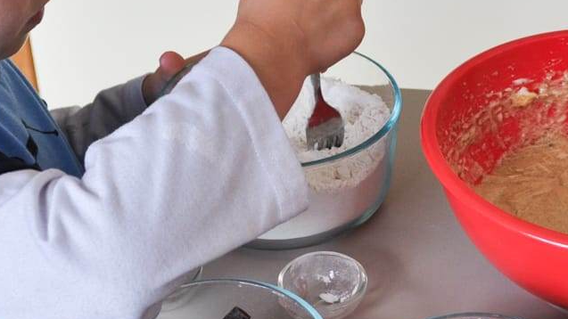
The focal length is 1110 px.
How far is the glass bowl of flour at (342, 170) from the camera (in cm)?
93.4
